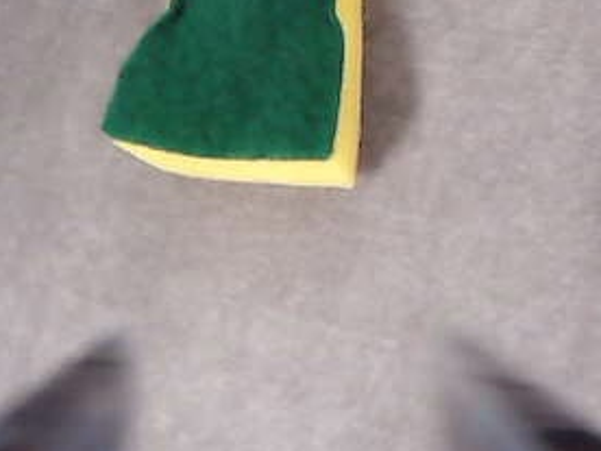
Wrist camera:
the spot at <31, 184> depth from viewpoint - 0.31 m
range to the spot at <549, 59> - 0.25 m
distance between the spot at <33, 266> and the spot at <595, 31> - 0.18 m
the spot at <499, 16> camera depth - 0.26 m
